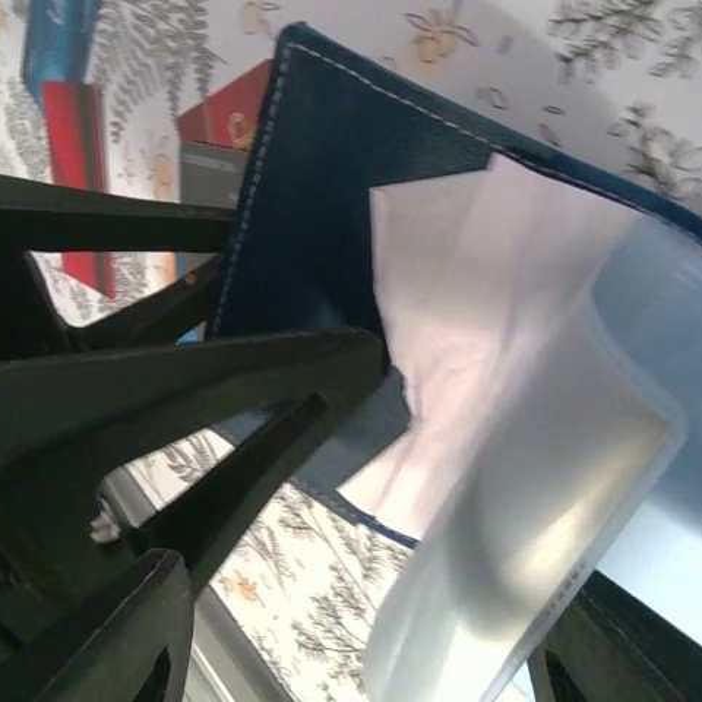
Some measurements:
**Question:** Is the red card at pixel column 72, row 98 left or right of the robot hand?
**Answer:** Left.

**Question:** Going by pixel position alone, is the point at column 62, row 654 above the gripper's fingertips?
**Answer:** No.

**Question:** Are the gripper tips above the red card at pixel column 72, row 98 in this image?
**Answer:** No.

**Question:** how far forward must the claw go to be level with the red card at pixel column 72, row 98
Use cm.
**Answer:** 19.8 cm.

